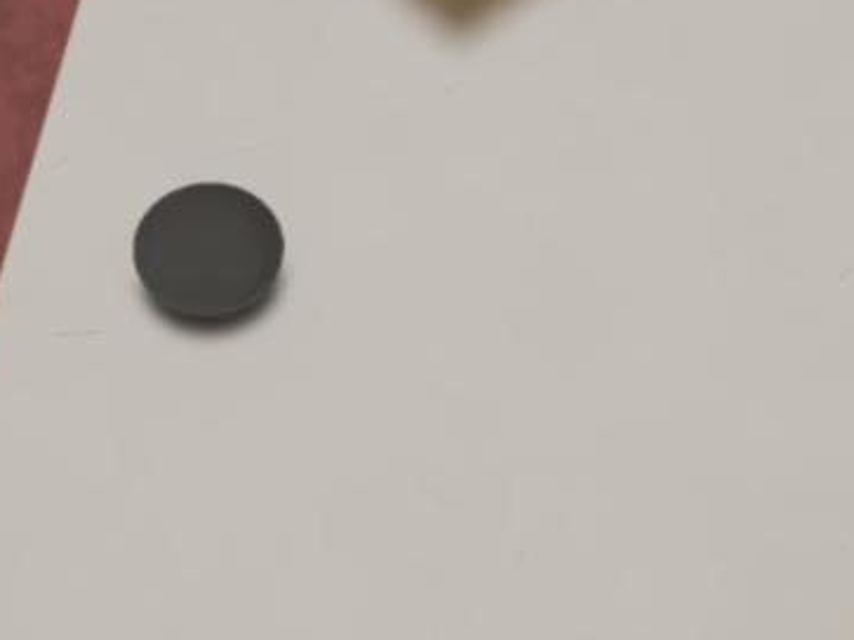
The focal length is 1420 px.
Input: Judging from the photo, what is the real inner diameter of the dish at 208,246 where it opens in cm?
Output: 6.9
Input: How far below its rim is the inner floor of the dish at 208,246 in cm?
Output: 0.9
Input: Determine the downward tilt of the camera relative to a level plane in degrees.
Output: 63
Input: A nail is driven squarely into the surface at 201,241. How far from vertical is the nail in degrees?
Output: 0
